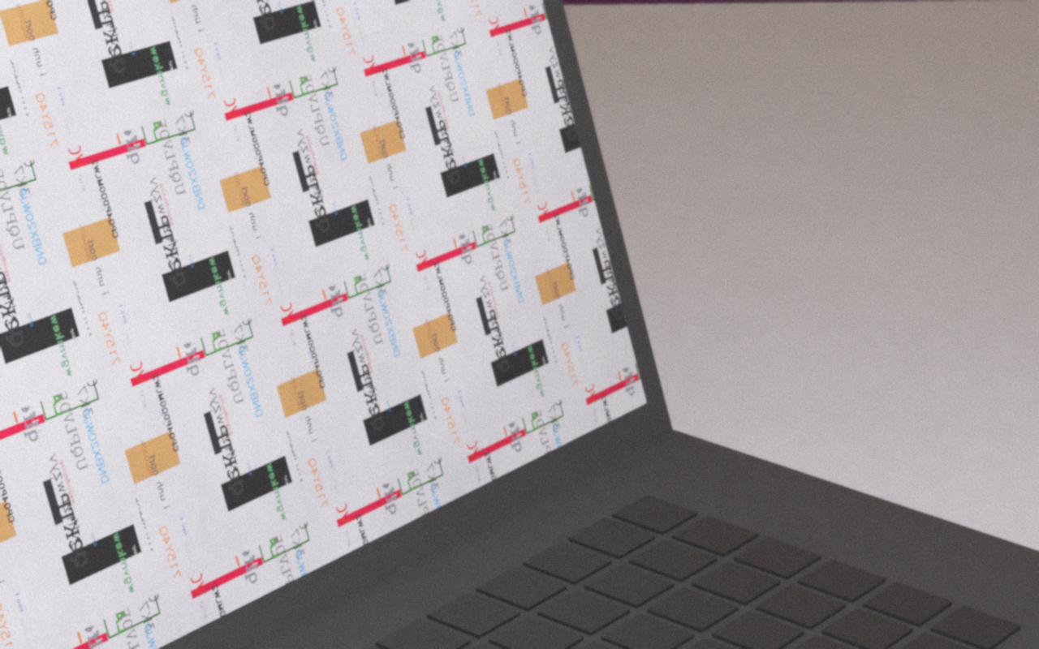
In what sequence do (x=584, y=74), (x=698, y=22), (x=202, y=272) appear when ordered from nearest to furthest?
(x=202, y=272) < (x=584, y=74) < (x=698, y=22)

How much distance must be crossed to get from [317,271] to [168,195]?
0.050 meters

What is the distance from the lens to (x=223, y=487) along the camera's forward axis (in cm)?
67.6

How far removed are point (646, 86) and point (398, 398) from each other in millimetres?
451

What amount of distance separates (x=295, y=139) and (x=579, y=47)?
507 mm

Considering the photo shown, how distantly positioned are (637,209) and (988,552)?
0.991 feet

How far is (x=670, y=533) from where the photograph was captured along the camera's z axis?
74.3 cm

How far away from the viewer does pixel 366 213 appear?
723 millimetres

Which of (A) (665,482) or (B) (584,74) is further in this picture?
(B) (584,74)

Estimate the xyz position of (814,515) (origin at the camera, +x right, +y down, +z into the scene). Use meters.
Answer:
(0.077, 0.050, 0.756)

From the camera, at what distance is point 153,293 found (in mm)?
666

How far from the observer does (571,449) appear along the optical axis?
0.774m

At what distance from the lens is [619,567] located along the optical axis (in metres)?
0.721

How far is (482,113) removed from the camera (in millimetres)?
760

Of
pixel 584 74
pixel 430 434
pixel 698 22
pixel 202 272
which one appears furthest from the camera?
pixel 698 22

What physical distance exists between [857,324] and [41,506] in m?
0.357

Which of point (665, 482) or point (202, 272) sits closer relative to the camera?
point (202, 272)

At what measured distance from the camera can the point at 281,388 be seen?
2.276ft

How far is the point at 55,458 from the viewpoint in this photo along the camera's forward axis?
639 millimetres

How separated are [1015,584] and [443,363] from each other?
0.507ft

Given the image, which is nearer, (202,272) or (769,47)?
(202,272)

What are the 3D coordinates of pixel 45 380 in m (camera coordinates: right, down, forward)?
(-0.105, 0.012, 0.639)

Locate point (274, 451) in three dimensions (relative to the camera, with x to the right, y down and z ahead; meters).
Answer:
(-0.059, 0.030, 0.690)
